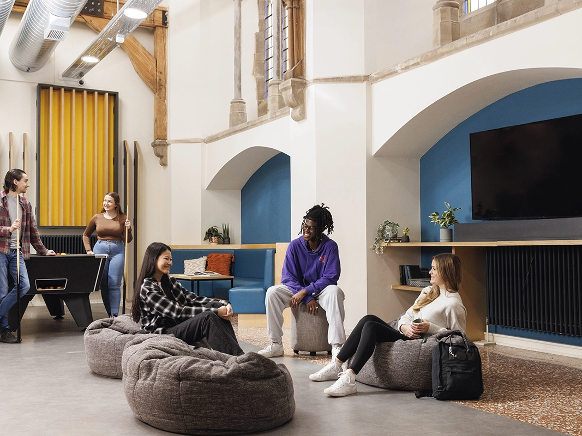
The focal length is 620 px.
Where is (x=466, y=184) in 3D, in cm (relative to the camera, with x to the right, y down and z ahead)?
(182, -35, 641)

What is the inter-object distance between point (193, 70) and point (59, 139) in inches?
94.4

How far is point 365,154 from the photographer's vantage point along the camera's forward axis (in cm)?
669

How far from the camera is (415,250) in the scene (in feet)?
22.8

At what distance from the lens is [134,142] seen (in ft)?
33.4

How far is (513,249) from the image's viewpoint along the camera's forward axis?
223 inches

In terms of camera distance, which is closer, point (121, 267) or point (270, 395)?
point (270, 395)

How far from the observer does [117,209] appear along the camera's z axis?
23.5 ft

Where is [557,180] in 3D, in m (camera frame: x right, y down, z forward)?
(2.30, -0.32, 5.36)

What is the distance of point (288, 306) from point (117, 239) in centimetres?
279

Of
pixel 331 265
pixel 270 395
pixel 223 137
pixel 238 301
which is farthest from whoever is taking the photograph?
pixel 223 137

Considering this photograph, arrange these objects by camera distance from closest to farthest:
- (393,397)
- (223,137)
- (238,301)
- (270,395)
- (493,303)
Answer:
1. (270,395)
2. (393,397)
3. (493,303)
4. (238,301)
5. (223,137)

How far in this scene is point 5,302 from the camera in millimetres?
5729

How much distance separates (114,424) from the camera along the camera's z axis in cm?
306

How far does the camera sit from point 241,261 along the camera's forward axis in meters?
8.81

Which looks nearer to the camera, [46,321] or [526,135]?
[526,135]

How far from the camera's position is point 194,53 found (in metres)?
10.1

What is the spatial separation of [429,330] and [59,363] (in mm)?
2830

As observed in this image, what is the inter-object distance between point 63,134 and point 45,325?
3598mm

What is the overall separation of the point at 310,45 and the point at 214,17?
3.90m

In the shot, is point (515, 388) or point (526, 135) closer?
point (515, 388)

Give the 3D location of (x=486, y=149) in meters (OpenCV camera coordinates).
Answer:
(1.90, -0.67, 6.04)

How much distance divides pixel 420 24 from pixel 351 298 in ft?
10.6
